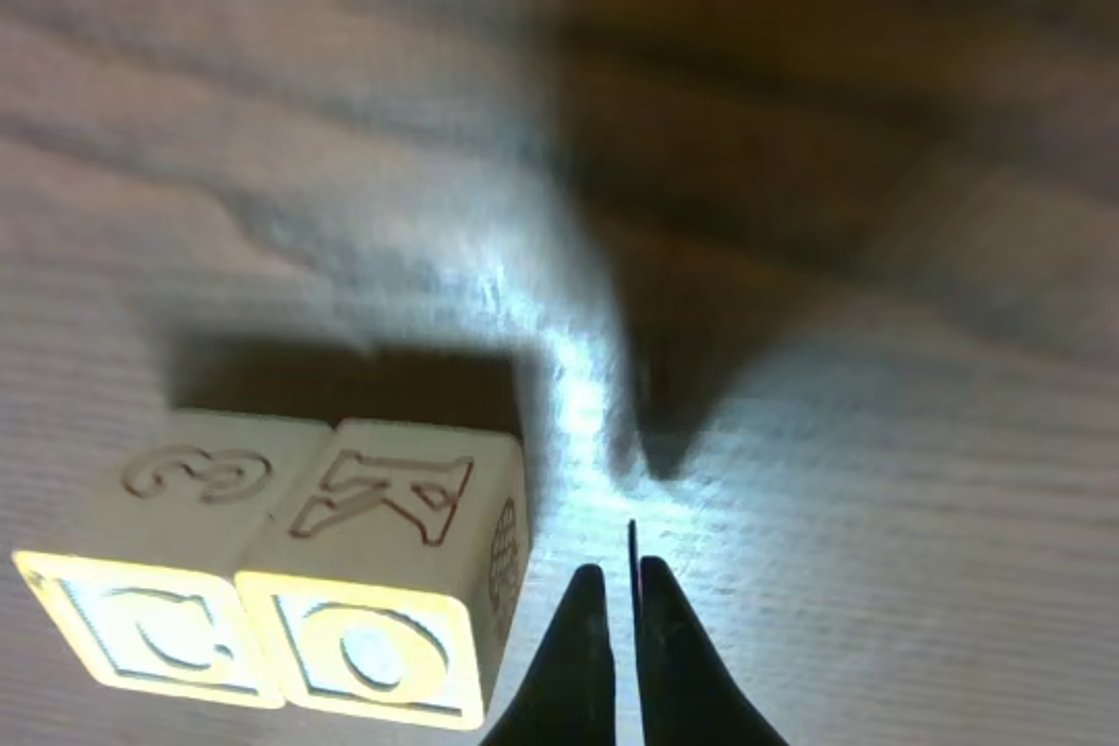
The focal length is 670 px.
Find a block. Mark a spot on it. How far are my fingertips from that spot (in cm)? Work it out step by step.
Where the fingertips would meet: pixel (601, 616), depth ≈ 9.5 cm
Block: pixel (127, 577), depth ≈ 8.4 cm
Forward = object depth − fingertip depth = 8.4 − 9.5 = -1.1 cm
Right of the fingertips ≈ -6.0 cm
Down from the fingertips ≈ -0.9 cm
Straight-line distance = √(forward² + right² + down²) = √((-1.1)² + (-6.0)² + (-0.9)²) = 6.2 cm
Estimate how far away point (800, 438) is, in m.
0.097
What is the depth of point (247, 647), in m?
0.089
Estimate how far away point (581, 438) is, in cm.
10.2
